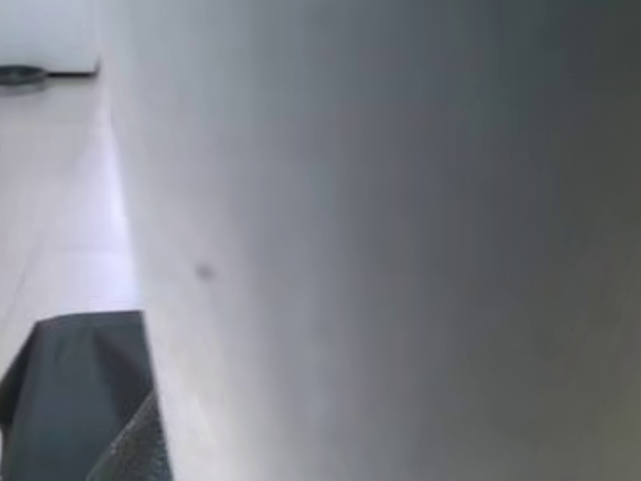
(1) At what distance from the camera does the point at (573, 32) appear in mm?
Solution: It's roughly 39 millimetres from the lens.
(2) Estimate depth: the point at (624, 108). Use mm.
Solution: It's 40 millimetres away.
(3) In this picture, how far from the camera is the leg seen at (479, 228) in mm?
Solution: 44 millimetres, roughly.
(4) Depth to the point at (263, 399), please. Use mm.
Solution: It's about 53 millimetres away.
